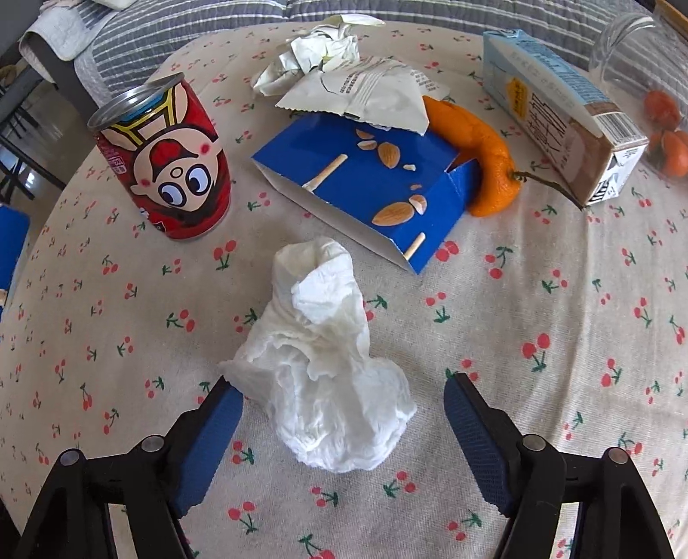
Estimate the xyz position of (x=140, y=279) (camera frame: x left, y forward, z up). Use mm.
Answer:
(121, 157, 6)

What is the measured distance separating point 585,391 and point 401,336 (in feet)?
0.296

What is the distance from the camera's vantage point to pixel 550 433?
100 millimetres

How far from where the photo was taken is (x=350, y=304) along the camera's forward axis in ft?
0.380

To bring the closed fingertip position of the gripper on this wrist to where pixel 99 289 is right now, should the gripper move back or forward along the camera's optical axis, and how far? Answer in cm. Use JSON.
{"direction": "forward", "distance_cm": 3.0}

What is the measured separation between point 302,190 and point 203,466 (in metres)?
0.119

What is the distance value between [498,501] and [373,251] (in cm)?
11.4

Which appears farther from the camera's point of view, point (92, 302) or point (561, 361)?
point (92, 302)

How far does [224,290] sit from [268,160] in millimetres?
70

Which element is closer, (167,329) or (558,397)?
(558,397)

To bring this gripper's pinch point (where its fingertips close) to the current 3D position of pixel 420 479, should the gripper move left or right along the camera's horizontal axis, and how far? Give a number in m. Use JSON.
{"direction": "right", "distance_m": 0.029}

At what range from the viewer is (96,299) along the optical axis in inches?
6.19

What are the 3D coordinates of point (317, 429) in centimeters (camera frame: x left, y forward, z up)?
(0.9, 10.1, -4.9)

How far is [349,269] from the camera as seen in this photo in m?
0.119

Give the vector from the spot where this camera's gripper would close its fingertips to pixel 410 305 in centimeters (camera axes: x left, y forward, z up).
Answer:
(-2.7, 0.4, 2.9)

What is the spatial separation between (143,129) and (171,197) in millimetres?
38

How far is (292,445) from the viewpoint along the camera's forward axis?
0.323 feet

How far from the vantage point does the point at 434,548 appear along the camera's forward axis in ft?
0.300

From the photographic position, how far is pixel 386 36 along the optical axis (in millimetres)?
206

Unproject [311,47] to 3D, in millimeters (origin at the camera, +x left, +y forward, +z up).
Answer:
(20, 144, 143)

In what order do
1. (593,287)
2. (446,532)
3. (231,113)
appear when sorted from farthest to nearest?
(231,113)
(593,287)
(446,532)

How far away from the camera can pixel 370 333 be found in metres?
0.131

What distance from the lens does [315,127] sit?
0.496ft

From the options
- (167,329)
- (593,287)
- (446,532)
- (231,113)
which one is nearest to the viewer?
(446,532)

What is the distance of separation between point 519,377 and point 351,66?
0.604 ft

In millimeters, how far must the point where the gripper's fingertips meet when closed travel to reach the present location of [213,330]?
68

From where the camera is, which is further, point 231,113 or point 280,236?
point 231,113
